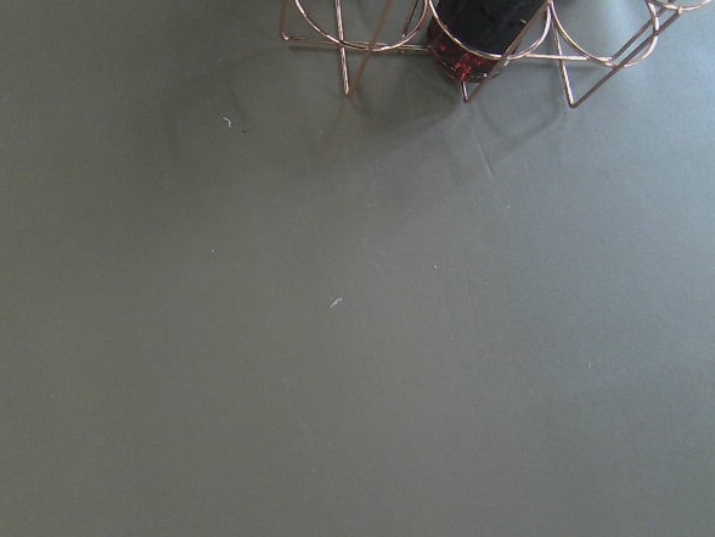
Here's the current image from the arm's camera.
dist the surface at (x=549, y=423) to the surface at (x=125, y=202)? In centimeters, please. 30.5 cm.
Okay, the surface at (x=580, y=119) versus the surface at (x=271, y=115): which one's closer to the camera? The surface at (x=271, y=115).
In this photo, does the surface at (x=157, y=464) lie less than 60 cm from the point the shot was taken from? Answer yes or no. Yes.
